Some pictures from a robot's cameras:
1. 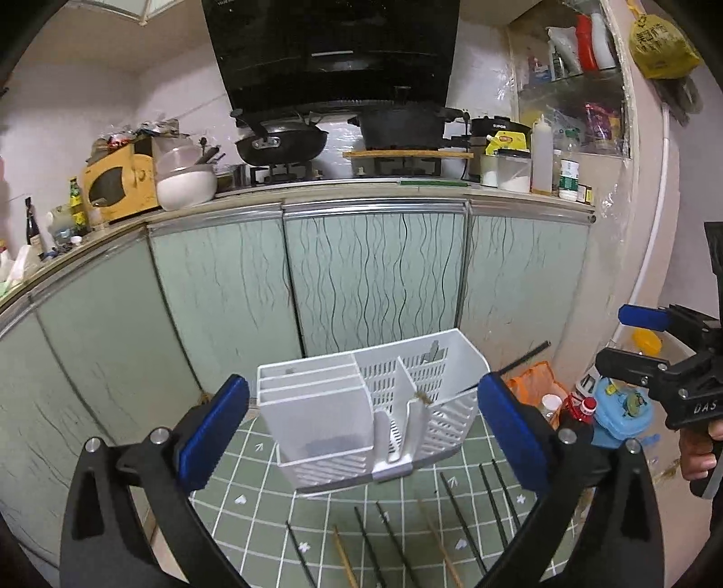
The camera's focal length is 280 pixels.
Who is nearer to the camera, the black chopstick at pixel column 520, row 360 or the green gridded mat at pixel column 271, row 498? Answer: green gridded mat
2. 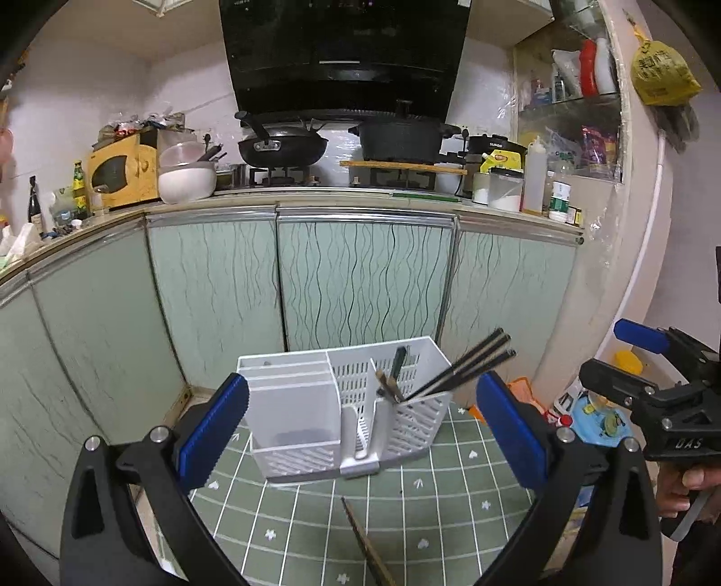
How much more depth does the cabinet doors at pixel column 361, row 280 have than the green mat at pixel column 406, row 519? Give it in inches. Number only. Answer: 19.3
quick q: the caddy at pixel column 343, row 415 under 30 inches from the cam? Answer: Yes
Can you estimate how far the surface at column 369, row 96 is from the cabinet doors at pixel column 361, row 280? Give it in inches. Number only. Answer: 35.0
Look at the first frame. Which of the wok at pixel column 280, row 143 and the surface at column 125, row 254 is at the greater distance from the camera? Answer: wok at pixel column 280, row 143
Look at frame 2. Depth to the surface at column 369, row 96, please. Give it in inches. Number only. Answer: 39.6
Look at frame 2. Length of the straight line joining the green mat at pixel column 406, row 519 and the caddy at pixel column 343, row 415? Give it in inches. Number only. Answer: 8.4
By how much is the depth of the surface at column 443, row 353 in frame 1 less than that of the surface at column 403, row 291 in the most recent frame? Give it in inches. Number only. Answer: 17.5
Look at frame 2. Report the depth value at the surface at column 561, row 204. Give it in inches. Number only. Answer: 27.8
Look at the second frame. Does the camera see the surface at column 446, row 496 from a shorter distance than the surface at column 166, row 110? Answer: Yes
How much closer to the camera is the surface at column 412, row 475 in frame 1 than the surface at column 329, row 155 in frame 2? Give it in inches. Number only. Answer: 31.8
